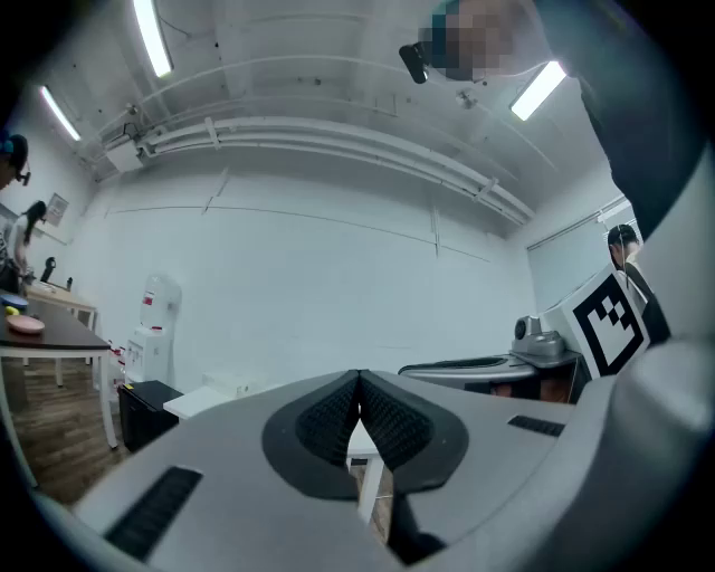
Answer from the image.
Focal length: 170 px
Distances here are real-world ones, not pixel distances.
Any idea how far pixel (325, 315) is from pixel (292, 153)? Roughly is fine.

201 centimetres

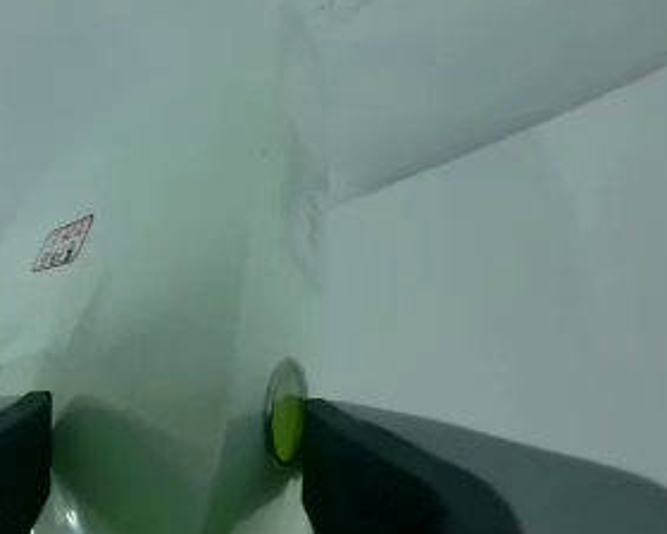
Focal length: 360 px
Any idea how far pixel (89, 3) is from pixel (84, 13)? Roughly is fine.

2 centimetres

